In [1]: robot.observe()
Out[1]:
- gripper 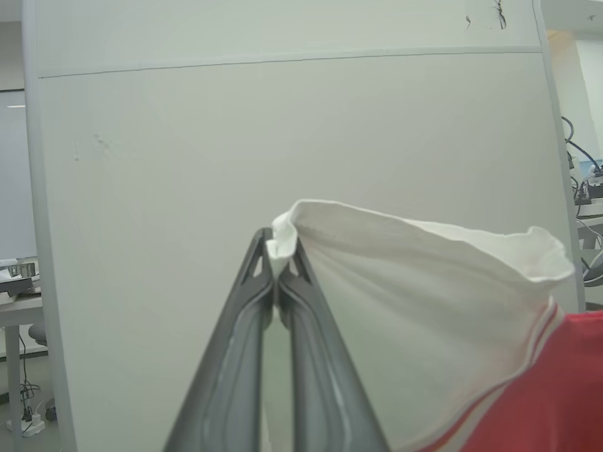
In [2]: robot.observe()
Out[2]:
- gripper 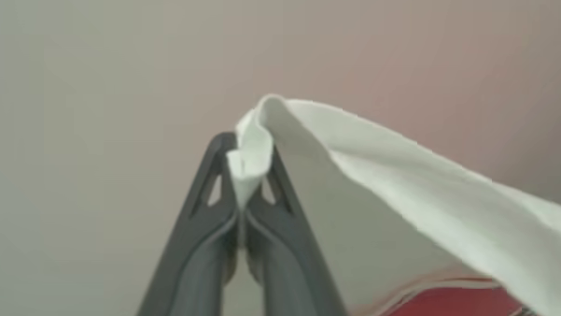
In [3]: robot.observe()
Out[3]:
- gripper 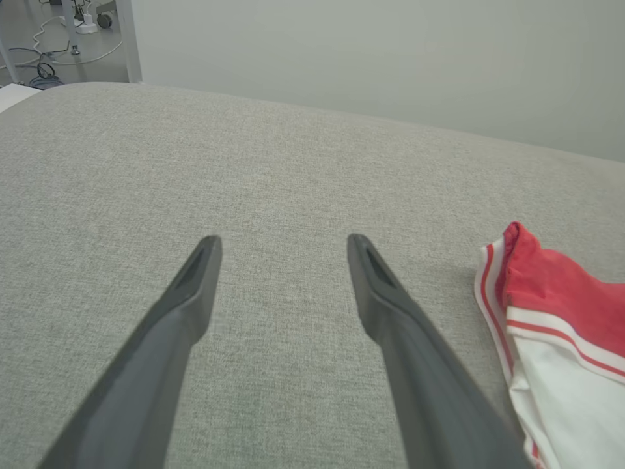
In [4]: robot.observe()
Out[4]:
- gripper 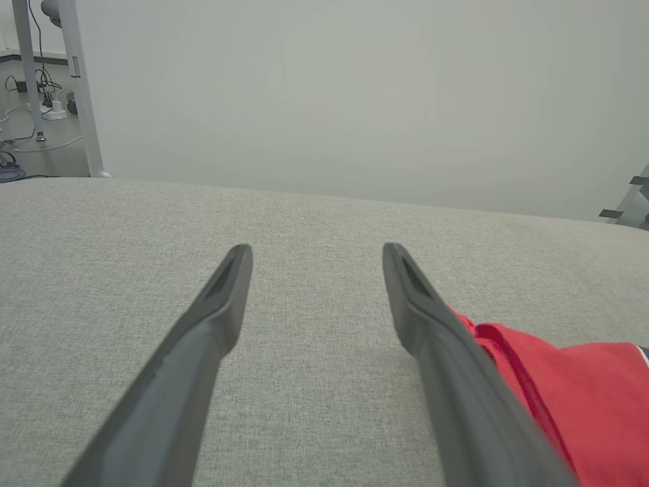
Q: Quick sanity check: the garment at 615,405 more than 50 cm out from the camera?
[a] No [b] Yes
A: [a]
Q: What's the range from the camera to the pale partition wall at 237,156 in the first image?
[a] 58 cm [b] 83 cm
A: [a]
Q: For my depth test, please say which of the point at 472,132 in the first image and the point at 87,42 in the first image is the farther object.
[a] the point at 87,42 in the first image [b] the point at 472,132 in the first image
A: [b]
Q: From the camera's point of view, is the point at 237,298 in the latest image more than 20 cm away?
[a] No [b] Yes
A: [a]
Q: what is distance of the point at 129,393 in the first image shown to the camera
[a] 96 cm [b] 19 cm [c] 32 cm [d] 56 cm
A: [d]
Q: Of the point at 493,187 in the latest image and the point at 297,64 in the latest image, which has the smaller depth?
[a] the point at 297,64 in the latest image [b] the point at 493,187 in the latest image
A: [a]
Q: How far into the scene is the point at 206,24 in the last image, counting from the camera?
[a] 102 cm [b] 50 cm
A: [b]
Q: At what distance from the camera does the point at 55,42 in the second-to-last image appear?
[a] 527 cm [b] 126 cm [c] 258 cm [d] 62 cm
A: [b]
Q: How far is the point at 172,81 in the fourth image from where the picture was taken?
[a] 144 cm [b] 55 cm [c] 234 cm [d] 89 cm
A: [b]
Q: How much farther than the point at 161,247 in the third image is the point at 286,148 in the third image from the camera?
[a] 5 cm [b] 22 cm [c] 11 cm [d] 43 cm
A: [c]
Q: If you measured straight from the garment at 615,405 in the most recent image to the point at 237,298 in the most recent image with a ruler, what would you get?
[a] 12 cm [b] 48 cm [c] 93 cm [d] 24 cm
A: [d]
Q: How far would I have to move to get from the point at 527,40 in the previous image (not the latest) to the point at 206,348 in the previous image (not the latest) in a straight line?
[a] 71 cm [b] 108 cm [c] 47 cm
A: [a]
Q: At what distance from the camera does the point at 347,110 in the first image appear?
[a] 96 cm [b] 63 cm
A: [b]
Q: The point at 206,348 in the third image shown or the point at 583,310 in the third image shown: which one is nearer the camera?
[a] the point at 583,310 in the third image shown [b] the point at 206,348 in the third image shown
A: [b]
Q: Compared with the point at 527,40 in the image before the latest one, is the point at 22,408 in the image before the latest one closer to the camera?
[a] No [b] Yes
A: [b]
